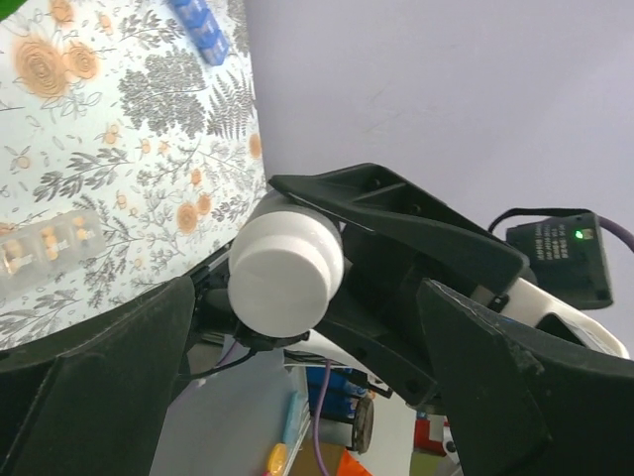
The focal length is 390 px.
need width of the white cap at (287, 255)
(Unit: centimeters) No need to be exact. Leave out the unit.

5

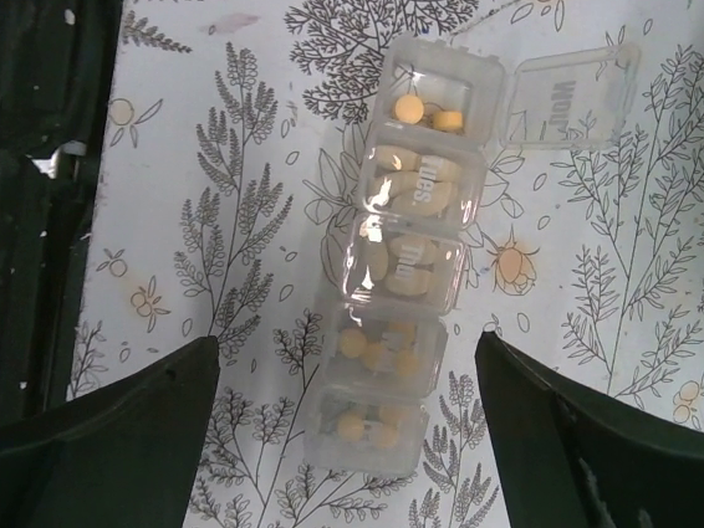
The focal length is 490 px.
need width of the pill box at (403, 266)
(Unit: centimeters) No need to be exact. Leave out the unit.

3

